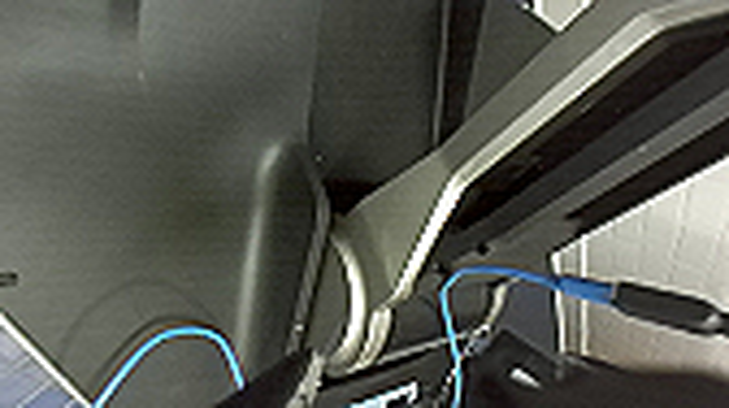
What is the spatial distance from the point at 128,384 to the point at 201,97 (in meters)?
0.199

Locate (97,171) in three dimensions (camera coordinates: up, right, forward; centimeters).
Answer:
(2.6, -15.4, 22.7)

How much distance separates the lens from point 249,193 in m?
0.285

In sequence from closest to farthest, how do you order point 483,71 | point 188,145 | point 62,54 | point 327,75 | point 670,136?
point 670,136, point 62,54, point 188,145, point 327,75, point 483,71

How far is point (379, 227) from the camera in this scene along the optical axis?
269 millimetres

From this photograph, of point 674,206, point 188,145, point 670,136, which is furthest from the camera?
point 674,206

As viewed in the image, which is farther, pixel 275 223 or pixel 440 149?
pixel 275 223

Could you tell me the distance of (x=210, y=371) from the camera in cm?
29.8

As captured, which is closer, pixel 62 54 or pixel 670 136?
pixel 670 136

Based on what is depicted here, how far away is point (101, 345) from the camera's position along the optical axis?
0.247 metres

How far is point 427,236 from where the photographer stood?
24.3 centimetres

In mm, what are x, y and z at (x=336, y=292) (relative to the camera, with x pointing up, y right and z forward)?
(-58, -17, 287)

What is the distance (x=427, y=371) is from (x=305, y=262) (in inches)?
11.51

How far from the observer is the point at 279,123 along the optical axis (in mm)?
288

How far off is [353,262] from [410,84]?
0.218 metres

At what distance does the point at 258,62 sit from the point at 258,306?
18.0 cm

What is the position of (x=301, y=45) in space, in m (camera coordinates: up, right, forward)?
(0.126, -0.043, 0.288)

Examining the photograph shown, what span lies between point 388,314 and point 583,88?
0.181 meters

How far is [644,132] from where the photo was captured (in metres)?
0.171

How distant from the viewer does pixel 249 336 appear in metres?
0.307

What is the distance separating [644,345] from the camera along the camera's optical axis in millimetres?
1416

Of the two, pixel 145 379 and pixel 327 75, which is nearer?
pixel 145 379

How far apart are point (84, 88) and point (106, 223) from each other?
78mm
